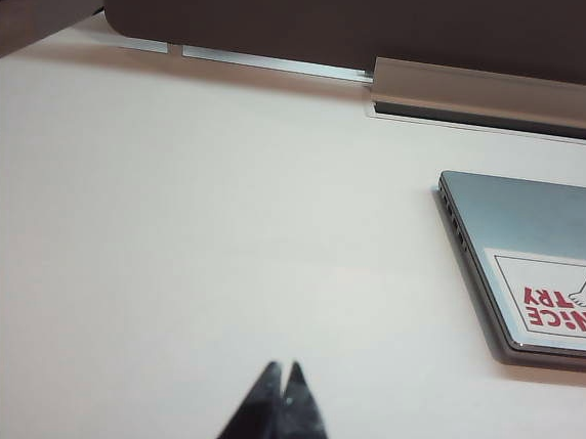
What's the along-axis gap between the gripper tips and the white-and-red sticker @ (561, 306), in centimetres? 18.8 centimetres ahead.
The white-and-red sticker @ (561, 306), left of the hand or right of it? The white-and-red sticker @ (561, 306)? right.
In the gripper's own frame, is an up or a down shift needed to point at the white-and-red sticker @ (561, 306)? It's down.
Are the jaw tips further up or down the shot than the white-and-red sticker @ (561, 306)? In the shot, the jaw tips appear further down.
